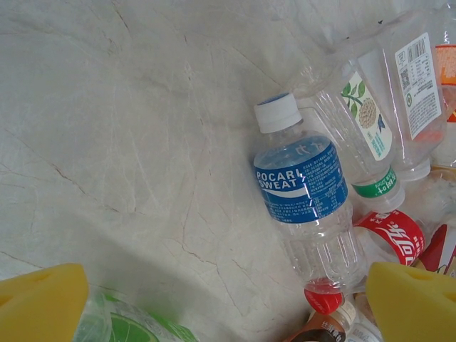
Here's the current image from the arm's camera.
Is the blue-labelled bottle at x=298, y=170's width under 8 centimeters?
yes

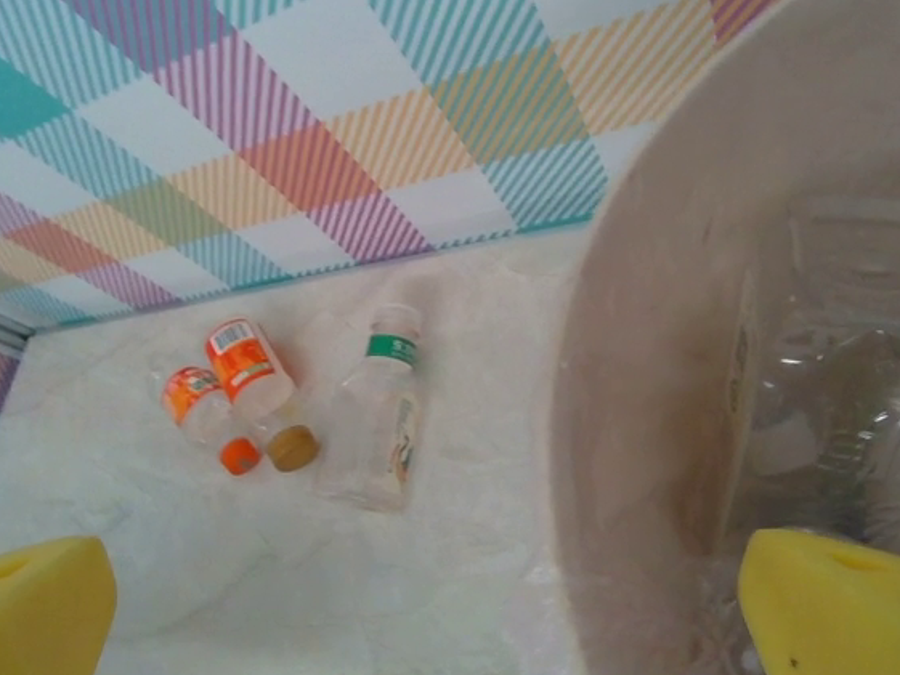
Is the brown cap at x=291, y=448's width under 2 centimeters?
no

